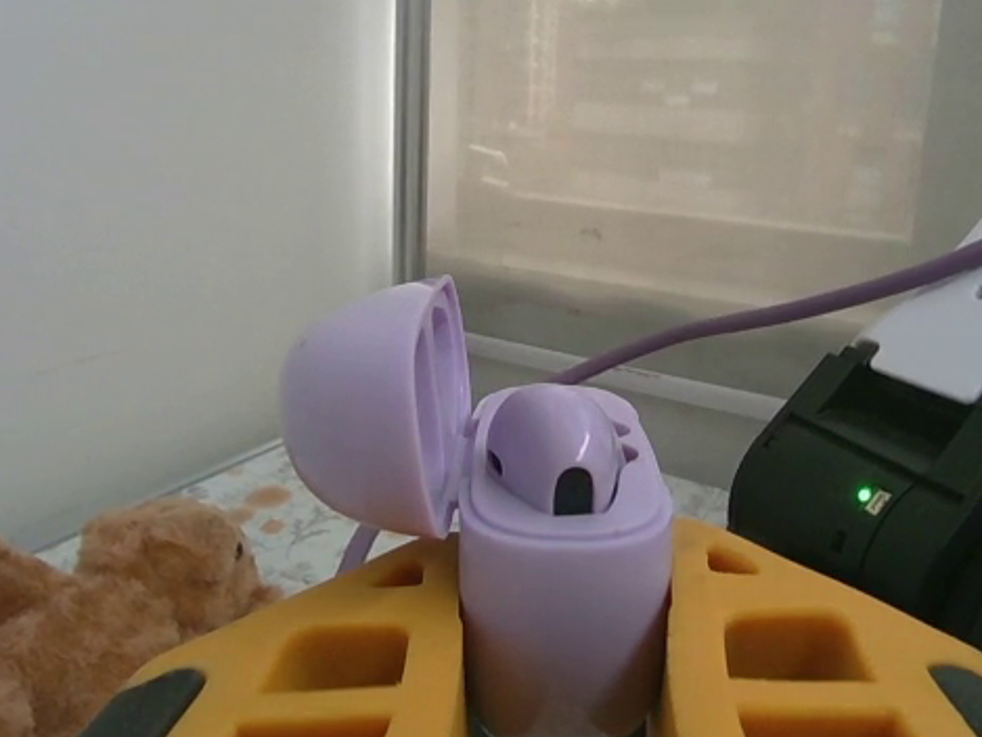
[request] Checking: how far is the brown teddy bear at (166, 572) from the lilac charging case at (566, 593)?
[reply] 51.4 centimetres
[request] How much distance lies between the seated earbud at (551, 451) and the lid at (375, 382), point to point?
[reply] 1.7 centimetres
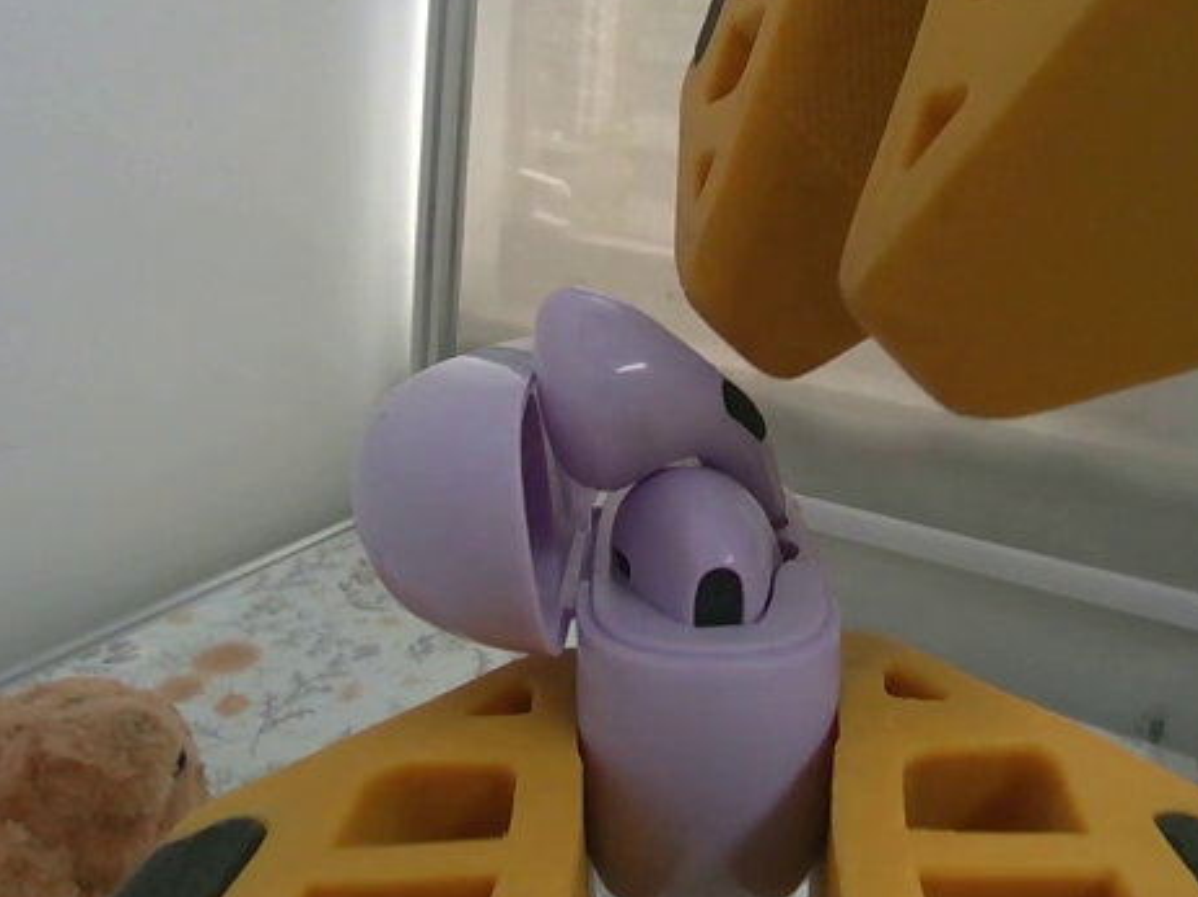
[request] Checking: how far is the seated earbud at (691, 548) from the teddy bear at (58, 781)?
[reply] 45.6 centimetres
